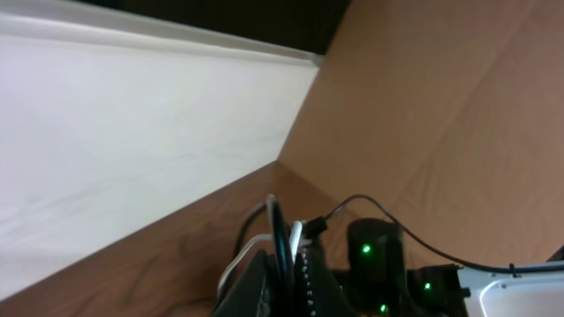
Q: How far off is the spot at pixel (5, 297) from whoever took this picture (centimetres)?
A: 40.1 cm from the camera.
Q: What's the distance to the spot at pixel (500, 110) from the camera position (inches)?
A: 29.3 in, roughly.
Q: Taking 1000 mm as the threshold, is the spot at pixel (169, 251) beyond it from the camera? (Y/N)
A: N
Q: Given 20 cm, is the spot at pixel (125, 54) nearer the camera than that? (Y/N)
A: N
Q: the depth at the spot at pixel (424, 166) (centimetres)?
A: About 86.3 cm from the camera.
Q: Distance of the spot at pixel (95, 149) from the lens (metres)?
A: It's roughly 0.395 m from the lens.
